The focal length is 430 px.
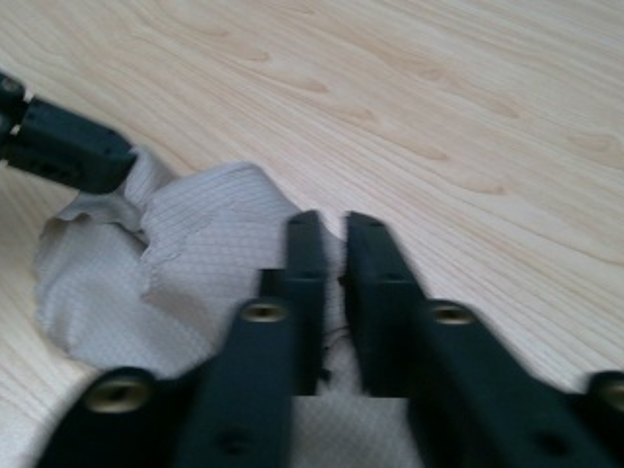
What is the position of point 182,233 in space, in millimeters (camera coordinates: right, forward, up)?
(-48, 156, 0)

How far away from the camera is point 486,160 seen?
0.227 m

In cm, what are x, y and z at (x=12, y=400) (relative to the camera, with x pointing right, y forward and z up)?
(-11.1, 15.2, -6.2)

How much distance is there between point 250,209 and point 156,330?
0.059 m

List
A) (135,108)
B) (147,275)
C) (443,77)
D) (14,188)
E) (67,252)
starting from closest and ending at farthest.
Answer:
(147,275) → (67,252) → (14,188) → (135,108) → (443,77)

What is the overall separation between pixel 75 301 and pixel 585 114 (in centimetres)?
28.5

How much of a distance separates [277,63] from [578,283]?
211mm

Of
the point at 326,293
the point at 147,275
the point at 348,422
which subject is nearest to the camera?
the point at 326,293

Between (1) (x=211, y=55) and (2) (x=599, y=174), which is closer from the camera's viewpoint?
(2) (x=599, y=174)

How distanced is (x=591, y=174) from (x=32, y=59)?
0.346 metres

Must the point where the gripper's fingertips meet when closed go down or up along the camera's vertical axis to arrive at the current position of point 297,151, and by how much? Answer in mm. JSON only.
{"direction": "up", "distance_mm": 51}

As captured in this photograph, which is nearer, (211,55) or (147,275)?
(147,275)

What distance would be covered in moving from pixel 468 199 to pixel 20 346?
0.683 ft

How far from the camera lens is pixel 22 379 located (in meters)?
0.156

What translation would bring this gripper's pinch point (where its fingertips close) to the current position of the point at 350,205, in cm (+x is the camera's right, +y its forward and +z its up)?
(1.3, 9.5, 2.0)

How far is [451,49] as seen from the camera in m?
0.287

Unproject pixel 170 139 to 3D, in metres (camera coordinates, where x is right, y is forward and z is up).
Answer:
(-0.079, 0.233, 0.053)

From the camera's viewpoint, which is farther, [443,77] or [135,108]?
[443,77]

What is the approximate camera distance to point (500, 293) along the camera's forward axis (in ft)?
0.597

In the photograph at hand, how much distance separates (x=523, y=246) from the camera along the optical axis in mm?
196

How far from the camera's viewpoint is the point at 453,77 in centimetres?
27.0

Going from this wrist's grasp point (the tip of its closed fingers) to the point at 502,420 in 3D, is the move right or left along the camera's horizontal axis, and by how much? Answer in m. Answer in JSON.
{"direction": "right", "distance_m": 0.018}

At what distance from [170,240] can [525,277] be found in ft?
0.489

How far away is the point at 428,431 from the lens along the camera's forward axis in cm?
6.9

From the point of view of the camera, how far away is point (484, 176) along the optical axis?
0.724 feet

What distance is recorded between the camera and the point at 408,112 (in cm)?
24.9

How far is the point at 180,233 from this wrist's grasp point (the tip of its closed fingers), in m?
0.069
